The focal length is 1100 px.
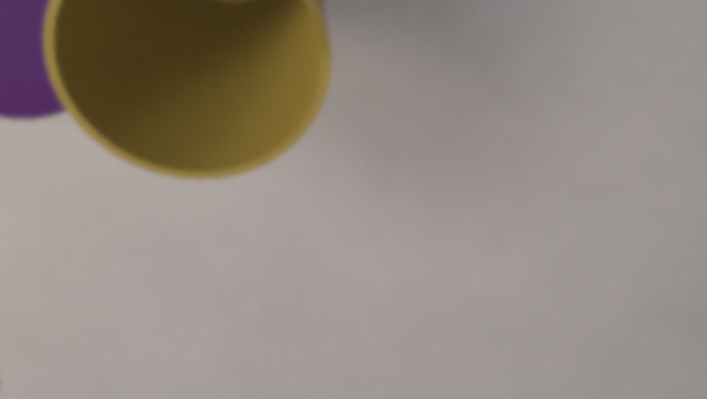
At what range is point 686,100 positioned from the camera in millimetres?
468

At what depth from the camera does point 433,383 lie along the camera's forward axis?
56.0 centimetres

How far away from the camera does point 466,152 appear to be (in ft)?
1.589

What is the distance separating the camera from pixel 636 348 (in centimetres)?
54.4

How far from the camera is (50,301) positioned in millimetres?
536

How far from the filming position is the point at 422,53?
458mm
